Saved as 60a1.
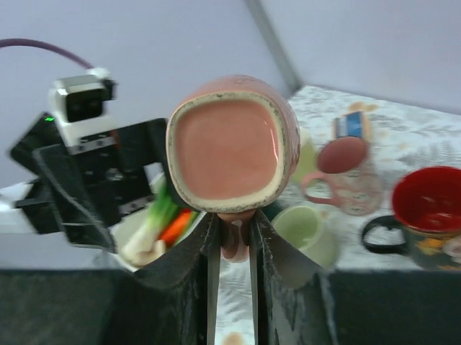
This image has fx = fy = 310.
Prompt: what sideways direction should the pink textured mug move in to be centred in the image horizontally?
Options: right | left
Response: left

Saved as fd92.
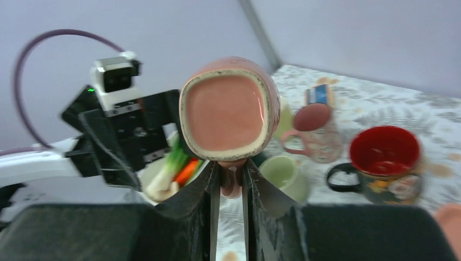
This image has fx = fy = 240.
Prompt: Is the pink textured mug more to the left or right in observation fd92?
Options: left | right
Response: right

